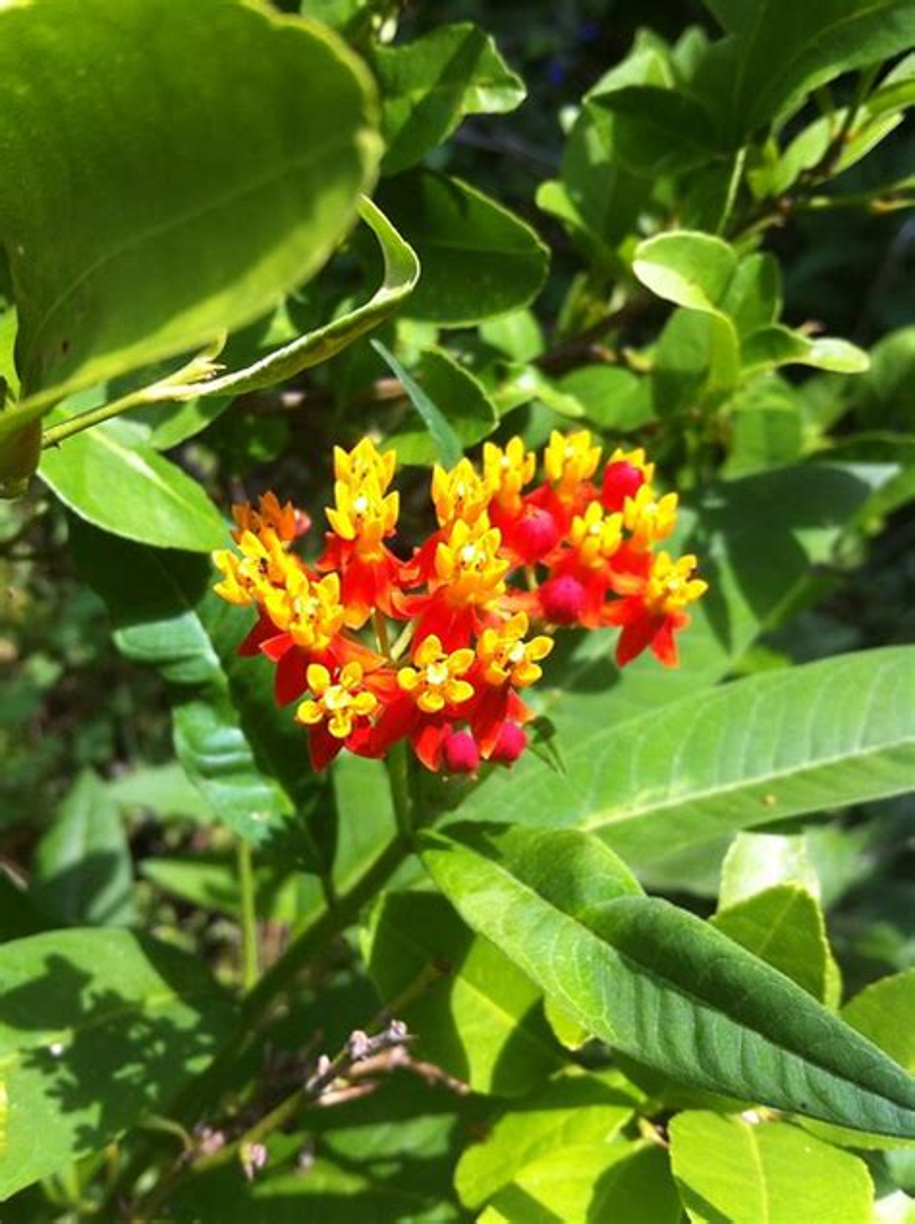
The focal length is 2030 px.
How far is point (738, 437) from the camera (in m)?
0.322
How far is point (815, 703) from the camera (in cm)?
27.0
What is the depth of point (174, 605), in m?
0.266
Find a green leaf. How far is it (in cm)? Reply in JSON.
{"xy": [203, 678], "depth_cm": 26.8}
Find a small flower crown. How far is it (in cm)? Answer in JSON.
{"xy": [454, 593], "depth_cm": 22.5}
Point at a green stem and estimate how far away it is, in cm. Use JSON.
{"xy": [263, 1006], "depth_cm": 27.3}
